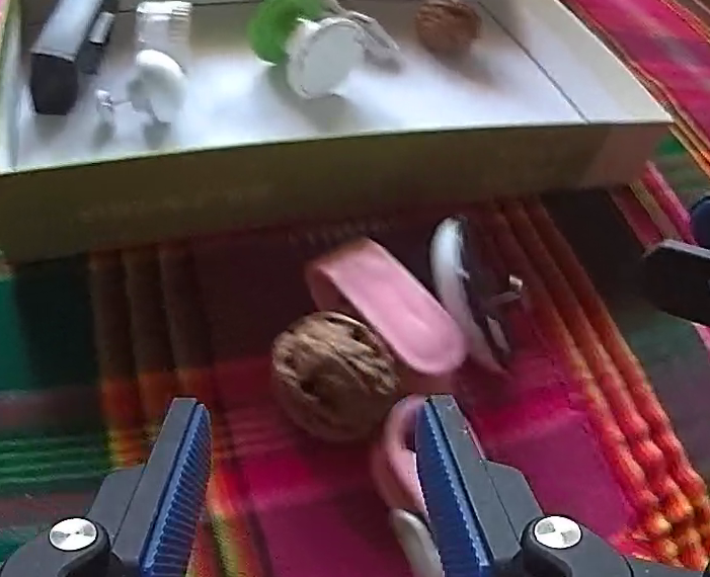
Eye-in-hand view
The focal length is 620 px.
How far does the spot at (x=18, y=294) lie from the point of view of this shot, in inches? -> About 6.3 inches.
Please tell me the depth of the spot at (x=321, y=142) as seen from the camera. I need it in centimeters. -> Around 16.6 centimeters.
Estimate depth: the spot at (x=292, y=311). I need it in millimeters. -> 177 millimeters or so.
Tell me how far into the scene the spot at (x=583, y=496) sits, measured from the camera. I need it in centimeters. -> Maybe 15.9 centimeters.
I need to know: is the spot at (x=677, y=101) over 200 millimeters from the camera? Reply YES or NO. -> YES.
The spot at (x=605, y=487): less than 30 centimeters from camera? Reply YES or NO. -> YES.
